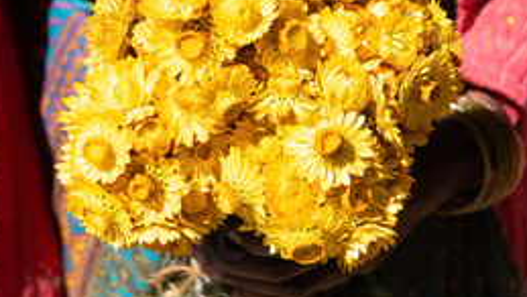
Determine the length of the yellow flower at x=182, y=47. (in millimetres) approximately 46 mm
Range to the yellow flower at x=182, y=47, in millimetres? approximately 806 mm
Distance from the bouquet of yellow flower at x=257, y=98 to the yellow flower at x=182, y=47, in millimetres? approximately 41 mm
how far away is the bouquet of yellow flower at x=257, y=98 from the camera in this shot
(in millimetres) approximately 811 mm
